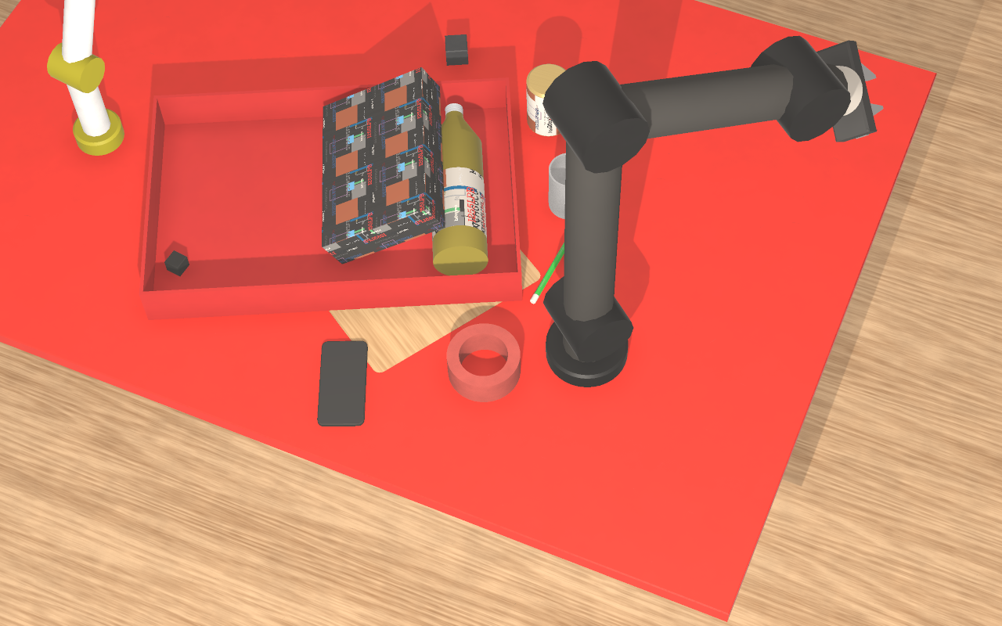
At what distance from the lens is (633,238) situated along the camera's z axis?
2.849 m

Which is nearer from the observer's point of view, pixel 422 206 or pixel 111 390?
pixel 422 206

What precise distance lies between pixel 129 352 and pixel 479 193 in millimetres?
613

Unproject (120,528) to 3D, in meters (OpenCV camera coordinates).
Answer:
(-0.715, 0.406, 3.269)

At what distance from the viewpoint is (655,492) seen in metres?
2.604

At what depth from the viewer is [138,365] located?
2.741 m

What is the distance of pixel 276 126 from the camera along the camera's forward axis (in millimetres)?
2984

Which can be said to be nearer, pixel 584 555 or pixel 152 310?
pixel 584 555

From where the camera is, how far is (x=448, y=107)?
2.926 meters

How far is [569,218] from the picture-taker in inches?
94.08

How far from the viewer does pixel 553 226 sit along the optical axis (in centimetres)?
286.4

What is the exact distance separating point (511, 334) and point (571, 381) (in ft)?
0.389

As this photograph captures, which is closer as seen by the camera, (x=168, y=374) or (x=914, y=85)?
(x=168, y=374)

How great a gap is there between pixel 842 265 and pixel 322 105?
3.003ft

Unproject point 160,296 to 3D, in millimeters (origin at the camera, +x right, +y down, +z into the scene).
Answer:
(-535, -26, 2727)

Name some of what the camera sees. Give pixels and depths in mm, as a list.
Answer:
- block [456, 49]: 3020 mm
- box [382, 167]: 2800 mm

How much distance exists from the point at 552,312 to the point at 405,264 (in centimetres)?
31.3

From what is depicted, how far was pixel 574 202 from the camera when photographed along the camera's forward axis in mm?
2345
